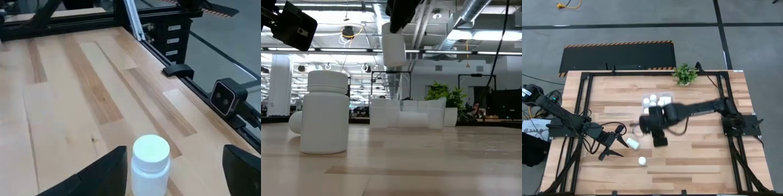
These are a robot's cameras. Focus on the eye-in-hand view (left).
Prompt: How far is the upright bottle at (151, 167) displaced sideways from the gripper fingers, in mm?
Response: 16 mm left

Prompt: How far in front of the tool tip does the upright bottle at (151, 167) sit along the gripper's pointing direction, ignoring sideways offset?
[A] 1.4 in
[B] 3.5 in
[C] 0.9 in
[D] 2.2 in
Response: B

